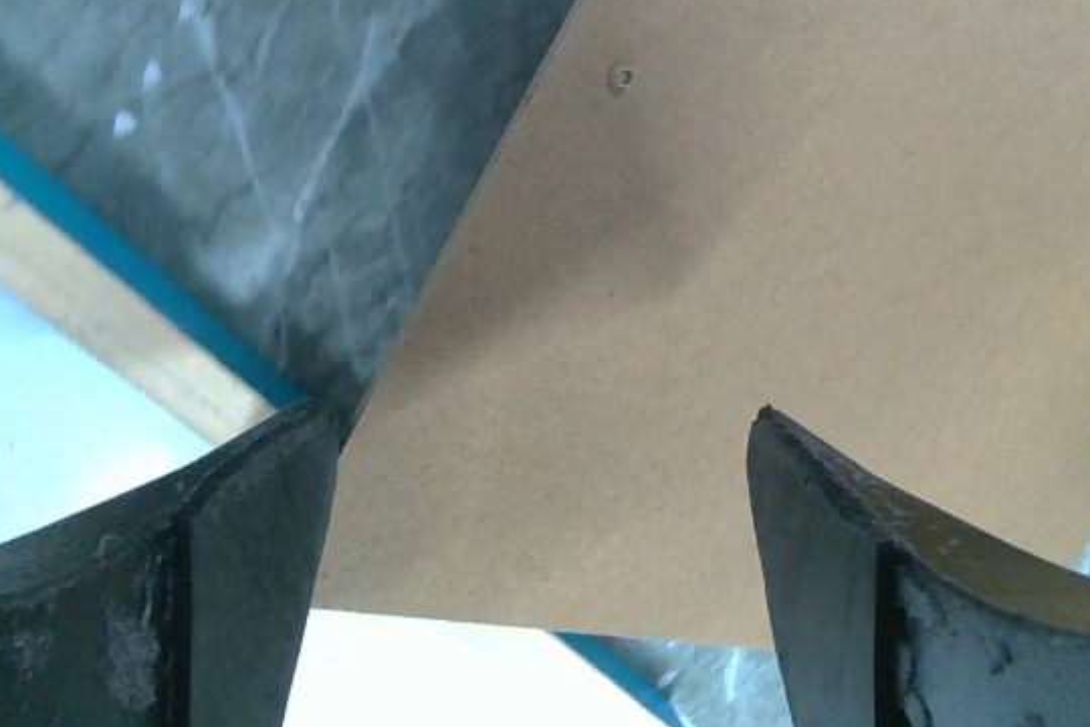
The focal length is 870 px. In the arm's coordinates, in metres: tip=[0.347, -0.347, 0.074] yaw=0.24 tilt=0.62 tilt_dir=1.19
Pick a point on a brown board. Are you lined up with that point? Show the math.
Brown board: at (1030, 59)
Spot straight below the gripper: (498, 359)
Error right in the picture ≈ 0.146 m
Error up in the picture ≈ 0.051 m
Picture right, in the arm's axes = (cos(yaw), sin(yaw)) = (cos(0.24), sin(0.24)) = (0.971, 0.238)
Picture up, in the arm's axes = (-sin(yaw), cos(yaw)) = (-0.238, 0.971)
Move = error right × picture right + error up × picture up = 0.146 × (0.971, 0.238) + 0.051 × (-0.238, 0.971) = (0.130, 0.084) m
Goal = tip + move = (0.347, -0.347) + (0.130, 0.084) = (0.477, -0.263) m
Distance to move = √(0.130² + 0.084²) = 0.155 m
Lined up (within 0.02 m)? 0.155 ≥ 0.02, so no
